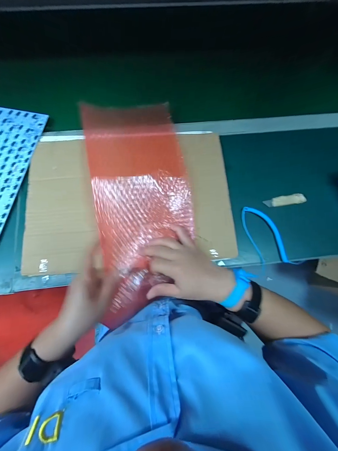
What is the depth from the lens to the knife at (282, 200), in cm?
42.3
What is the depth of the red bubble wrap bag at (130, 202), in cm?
37.2
